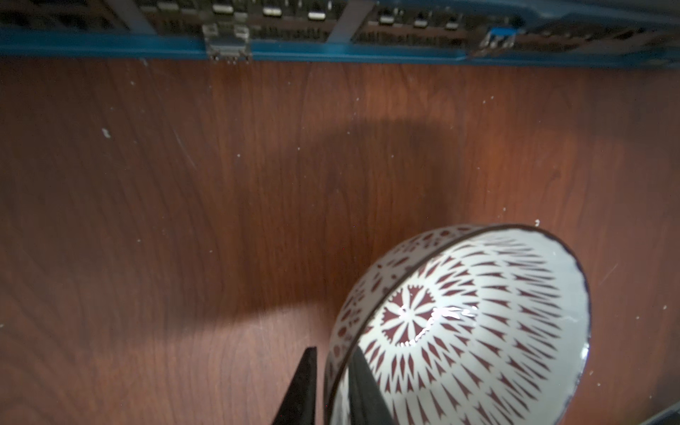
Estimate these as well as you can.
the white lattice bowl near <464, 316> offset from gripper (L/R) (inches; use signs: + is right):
+2.8
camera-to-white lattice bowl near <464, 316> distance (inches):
5.2
